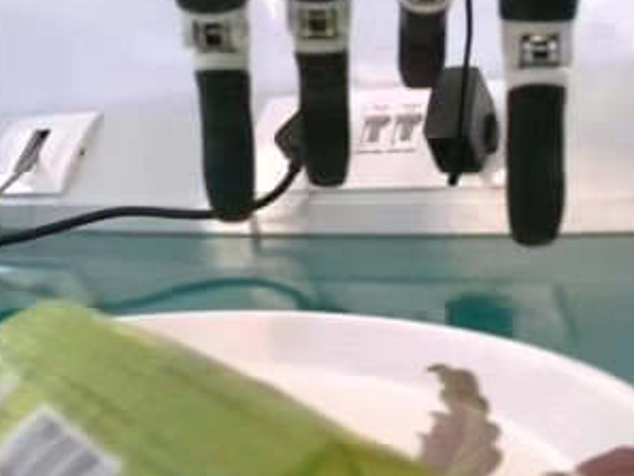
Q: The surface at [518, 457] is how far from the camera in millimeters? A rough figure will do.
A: The depth at the surface at [518, 457] is 182 millimetres.
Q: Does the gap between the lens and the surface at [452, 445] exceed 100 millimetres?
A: yes
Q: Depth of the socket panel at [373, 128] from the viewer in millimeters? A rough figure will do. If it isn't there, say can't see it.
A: The socket panel at [373, 128] appears at a camera distance of 523 millimetres.
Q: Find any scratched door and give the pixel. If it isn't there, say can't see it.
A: can't see it
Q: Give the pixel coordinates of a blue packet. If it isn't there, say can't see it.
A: can't see it
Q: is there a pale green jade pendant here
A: no
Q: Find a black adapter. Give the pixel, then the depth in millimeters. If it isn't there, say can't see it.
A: [462, 124], 438 millimetres
